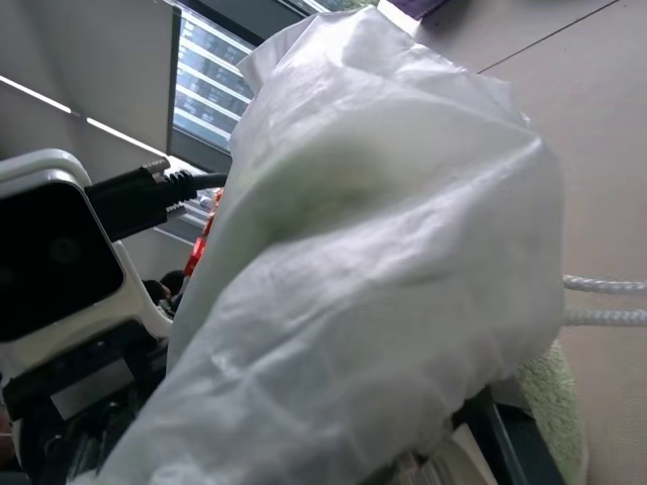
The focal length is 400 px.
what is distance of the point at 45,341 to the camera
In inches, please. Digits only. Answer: 5.3
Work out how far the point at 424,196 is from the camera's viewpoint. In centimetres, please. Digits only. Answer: 6.5
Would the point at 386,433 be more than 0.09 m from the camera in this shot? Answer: no
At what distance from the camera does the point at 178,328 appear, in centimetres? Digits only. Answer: 8.5
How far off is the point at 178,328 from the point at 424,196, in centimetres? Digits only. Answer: 5.7
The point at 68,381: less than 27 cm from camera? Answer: yes
